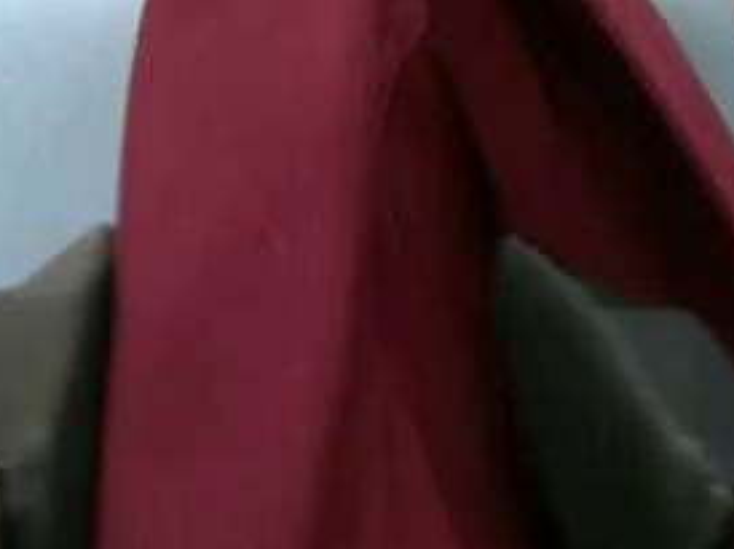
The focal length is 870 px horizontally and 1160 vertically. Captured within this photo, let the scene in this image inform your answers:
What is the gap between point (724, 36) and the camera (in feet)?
1.794

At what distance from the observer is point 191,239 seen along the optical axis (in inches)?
4.64

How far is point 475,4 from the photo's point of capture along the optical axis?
5.90 inches

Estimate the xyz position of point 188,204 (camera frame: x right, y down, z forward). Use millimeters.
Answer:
(-25, -7, 119)

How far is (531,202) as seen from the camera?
15.5 centimetres

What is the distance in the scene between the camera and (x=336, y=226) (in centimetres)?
12.1

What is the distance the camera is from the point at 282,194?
0.396 ft

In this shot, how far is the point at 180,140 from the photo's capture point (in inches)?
4.81

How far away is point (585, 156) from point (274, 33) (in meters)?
0.059

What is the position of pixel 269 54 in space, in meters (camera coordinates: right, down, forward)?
(-0.015, -0.024, 0.126)

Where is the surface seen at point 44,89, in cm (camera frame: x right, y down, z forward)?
(-22.8, -9.8, 58.5)

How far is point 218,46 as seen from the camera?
0.126m

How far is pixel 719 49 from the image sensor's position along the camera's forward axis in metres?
0.547
